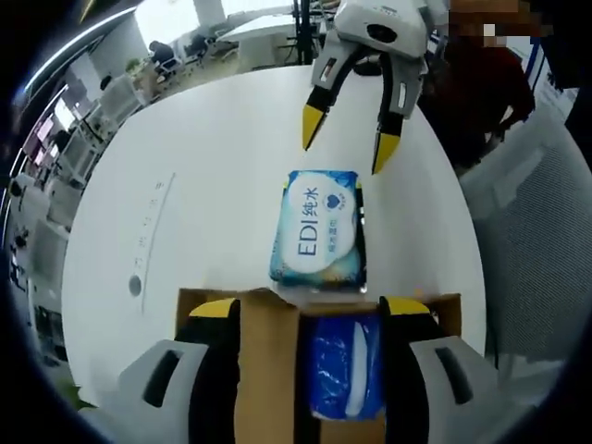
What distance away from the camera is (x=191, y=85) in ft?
7.071

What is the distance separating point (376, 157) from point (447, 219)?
18.8 centimetres

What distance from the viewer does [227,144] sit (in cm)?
35.7

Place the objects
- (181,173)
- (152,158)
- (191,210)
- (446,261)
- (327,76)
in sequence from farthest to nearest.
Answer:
1. (152,158)
2. (181,173)
3. (191,210)
4. (446,261)
5. (327,76)

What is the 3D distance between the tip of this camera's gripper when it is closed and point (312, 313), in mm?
33

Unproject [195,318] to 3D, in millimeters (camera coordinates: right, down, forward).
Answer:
(-51, 48, 71)

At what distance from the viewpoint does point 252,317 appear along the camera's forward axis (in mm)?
161

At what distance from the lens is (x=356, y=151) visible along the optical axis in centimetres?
32.4

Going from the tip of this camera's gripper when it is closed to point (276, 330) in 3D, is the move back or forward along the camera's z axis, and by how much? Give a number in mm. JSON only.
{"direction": "forward", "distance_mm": 20}

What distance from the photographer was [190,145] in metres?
0.372

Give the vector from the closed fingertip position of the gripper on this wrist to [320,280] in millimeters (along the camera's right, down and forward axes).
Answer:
(18, 15, 63)

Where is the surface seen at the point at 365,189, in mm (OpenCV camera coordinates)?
(93, -40, 289)

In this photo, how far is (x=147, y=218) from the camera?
29.6 cm

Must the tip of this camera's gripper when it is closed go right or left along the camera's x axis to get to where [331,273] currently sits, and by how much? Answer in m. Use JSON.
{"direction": "right", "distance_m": 0.029}

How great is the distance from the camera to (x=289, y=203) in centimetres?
21.3

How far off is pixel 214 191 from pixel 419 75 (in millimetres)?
331

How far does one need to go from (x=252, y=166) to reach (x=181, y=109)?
0.417 metres

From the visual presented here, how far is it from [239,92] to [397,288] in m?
0.593

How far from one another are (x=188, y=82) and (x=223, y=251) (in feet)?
11.488

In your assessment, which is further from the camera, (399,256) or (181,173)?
(181,173)

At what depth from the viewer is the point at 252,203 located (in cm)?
29.1

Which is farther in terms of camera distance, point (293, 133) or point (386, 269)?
point (293, 133)

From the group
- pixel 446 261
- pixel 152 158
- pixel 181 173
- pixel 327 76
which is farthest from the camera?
pixel 152 158

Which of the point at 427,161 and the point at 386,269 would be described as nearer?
the point at 386,269

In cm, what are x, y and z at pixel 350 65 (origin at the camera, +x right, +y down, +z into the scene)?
(4.3, -14.3, 14.4)

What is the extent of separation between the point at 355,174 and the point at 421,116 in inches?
12.47

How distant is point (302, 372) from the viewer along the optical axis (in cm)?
13.6
